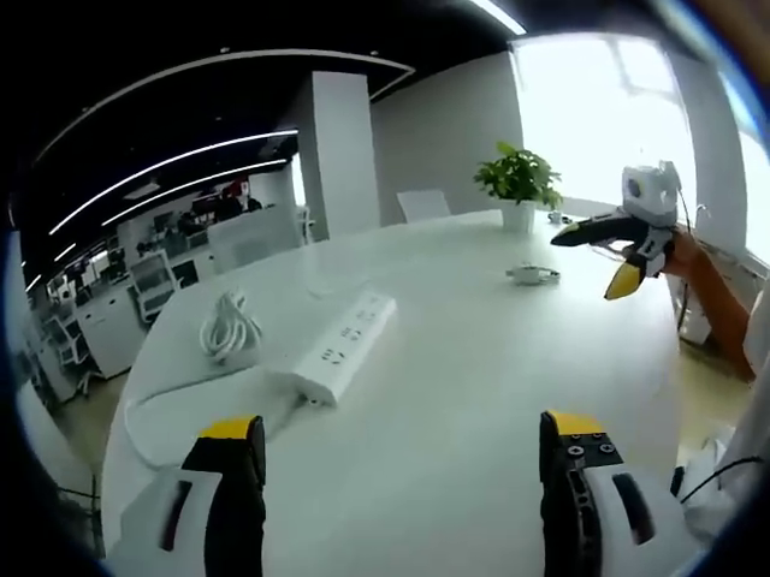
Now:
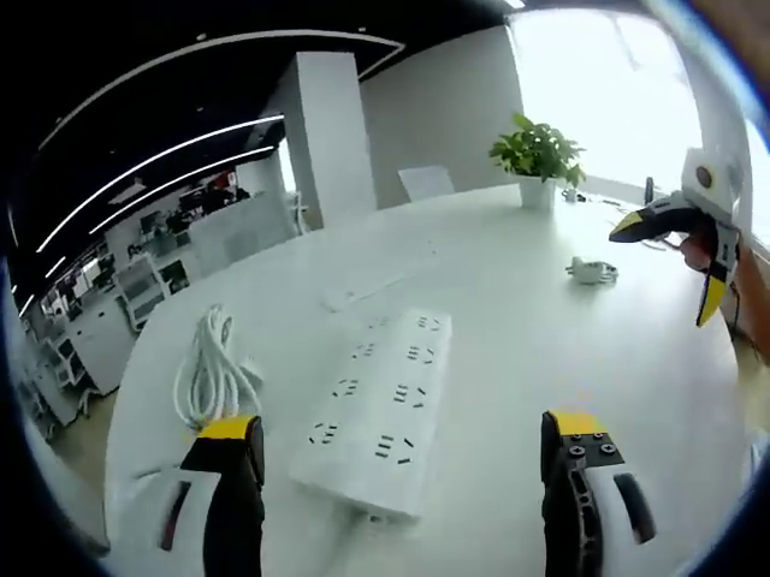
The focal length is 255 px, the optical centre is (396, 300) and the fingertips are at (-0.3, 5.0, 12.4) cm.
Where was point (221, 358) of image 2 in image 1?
[238, 314]
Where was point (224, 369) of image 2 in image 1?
[238, 321]
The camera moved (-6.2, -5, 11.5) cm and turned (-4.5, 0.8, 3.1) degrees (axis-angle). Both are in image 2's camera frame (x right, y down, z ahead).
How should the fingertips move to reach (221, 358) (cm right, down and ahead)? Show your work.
In image 1: (238, 314)
Lens distortion: too large to triangulate
Depth by eye ~ 21.3 cm
Right of the camera ~ -18.0 cm
Down from the camera ~ 6.1 cm
Offset = (right, down, depth) - fingertips = (-18.0, 6.1, 21.3) - (-0.3, 5.0, 12.4) = (-17.7, 1.1, 8.9) cm
Would the fingertips close on that exact spot? no
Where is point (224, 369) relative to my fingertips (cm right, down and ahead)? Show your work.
In image 1: (238, 321)
Lens distortion: too large to triangulate
Depth by eye ~ 20.5 cm
Right of the camera ~ -17.2 cm
Down from the camera ~ 6.9 cm
Offset = (right, down, depth) - fingertips = (-17.2, 6.9, 20.5) - (-0.3, 5.0, 12.4) = (-16.9, 1.9, 8.1) cm
Would the fingertips close on that exact spot? no
